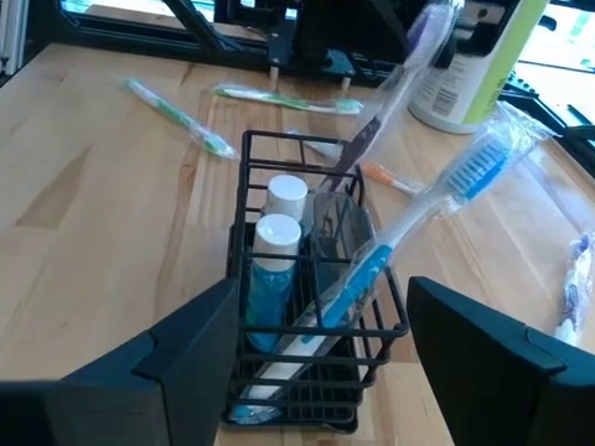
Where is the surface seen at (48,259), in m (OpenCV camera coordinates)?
(-0.180, 0.026, 0.287)

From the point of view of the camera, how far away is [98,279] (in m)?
0.282

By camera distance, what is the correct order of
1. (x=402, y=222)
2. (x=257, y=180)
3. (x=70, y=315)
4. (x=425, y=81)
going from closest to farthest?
1. (x=402, y=222)
2. (x=70, y=315)
3. (x=257, y=180)
4. (x=425, y=81)

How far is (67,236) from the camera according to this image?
30.5cm

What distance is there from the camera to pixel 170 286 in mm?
289

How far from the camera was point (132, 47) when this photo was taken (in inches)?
22.00

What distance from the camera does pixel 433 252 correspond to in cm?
36.6

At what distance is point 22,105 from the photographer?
422 millimetres

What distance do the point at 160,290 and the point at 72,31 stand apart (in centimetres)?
45.6

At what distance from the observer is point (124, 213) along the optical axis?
1.094 ft

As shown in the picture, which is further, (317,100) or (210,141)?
(317,100)

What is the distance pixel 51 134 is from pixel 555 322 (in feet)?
1.613

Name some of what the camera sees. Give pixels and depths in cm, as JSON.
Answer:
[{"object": "blue wrapped toothbrush", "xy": [433, 205], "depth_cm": 17.2}]

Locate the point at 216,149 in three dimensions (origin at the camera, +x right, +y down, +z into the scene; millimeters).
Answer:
(-84, -77, 416)

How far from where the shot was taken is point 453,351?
0.270 ft

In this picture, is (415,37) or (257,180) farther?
(257,180)

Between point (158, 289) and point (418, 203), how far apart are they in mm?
195

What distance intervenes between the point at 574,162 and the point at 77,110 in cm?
63.1
